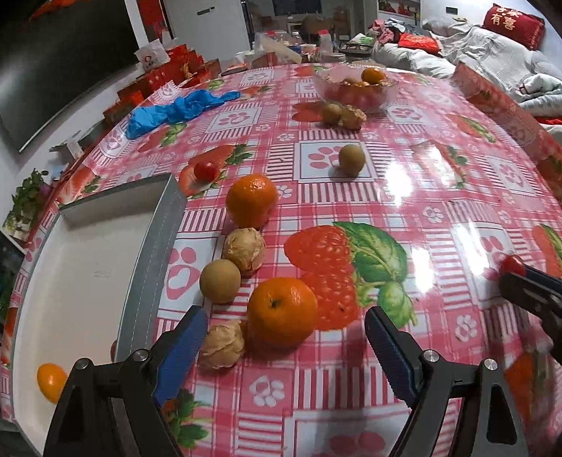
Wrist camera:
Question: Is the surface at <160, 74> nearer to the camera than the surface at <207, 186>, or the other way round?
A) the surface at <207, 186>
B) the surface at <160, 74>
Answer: A)

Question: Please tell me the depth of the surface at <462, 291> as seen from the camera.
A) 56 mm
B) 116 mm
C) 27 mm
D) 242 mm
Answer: B)

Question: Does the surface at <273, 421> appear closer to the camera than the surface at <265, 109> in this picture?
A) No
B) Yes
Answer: B)

